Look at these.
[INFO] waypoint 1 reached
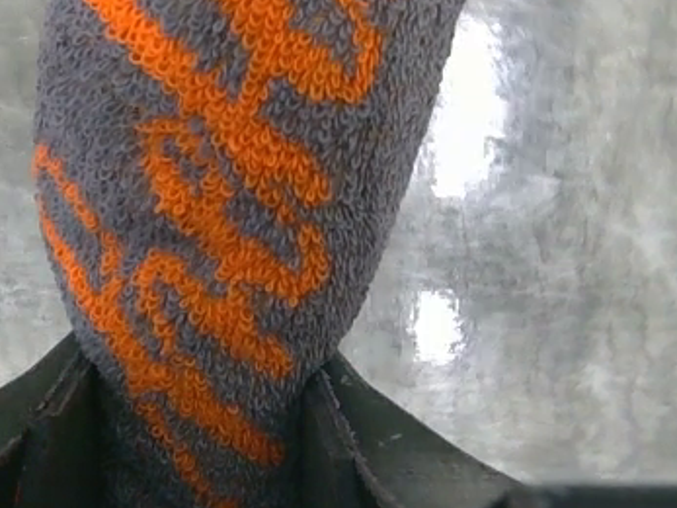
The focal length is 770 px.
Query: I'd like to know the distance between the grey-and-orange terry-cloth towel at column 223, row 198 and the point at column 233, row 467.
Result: 4.1 cm
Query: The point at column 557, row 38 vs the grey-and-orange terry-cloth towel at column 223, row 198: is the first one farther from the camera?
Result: yes
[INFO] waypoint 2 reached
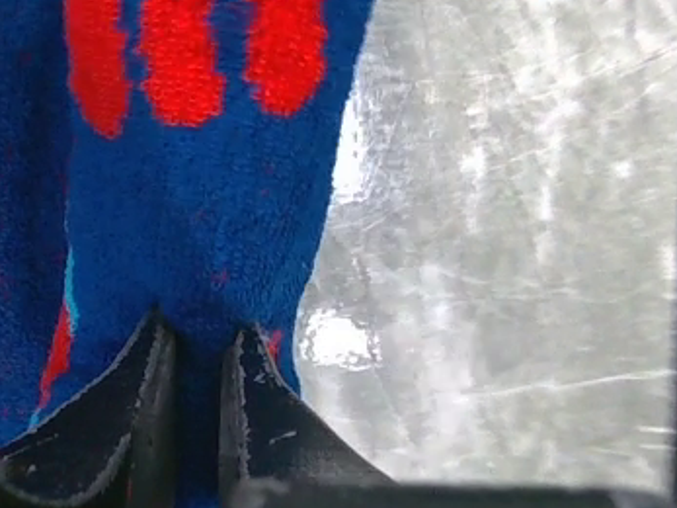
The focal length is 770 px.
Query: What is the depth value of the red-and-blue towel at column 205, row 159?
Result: 12.1 cm
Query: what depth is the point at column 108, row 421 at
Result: 8.9 cm
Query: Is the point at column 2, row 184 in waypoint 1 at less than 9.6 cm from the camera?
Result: no
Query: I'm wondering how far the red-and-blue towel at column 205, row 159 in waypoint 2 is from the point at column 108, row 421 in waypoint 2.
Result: 4.8 cm
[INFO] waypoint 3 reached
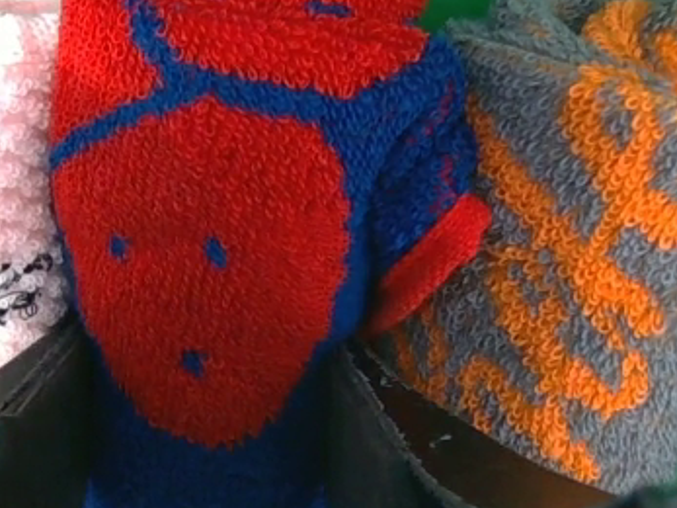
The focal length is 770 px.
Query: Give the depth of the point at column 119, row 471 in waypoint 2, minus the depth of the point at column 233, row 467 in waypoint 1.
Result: -3.7 cm
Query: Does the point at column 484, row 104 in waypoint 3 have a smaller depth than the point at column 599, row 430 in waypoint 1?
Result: yes
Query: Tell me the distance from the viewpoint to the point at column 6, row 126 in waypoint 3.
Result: 10.4 cm
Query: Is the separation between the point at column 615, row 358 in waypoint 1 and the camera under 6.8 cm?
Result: no
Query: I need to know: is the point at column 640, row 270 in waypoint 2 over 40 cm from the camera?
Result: no
